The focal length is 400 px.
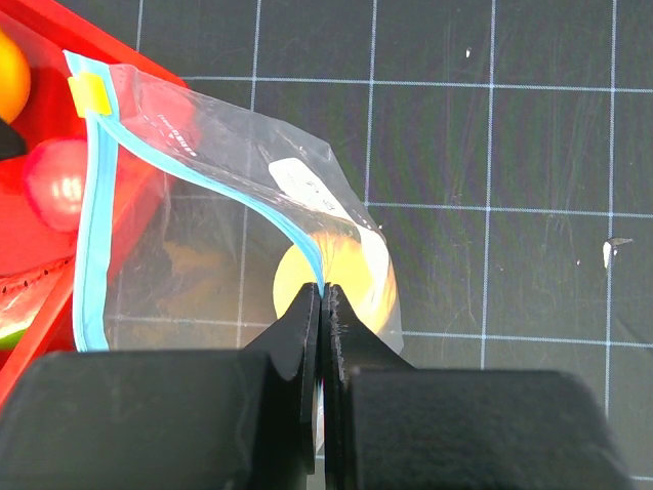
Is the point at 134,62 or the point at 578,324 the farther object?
the point at 578,324

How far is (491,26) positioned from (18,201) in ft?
1.465

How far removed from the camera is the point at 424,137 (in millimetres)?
345

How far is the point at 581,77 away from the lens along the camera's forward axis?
34.3 cm

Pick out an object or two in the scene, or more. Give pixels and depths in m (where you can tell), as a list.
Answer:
- zip-top bag [204,204]: 0.350 m
- orange ball [352,281]

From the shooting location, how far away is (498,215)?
0.340 metres

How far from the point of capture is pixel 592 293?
334 mm

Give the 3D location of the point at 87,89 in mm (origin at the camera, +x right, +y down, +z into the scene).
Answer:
(-81, -53, 136)

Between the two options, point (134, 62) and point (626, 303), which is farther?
point (626, 303)

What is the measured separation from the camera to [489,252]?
0.339 metres

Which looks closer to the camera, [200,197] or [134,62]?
[134,62]

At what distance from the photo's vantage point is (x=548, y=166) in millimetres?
340

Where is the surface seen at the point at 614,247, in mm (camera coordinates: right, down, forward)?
(244, 2, 335)

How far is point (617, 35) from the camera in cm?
34.3

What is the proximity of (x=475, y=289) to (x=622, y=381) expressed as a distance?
14.3cm

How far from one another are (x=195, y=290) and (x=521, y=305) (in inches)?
10.94

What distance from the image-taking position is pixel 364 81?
350 mm

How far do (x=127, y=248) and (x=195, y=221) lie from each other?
6.5 centimetres
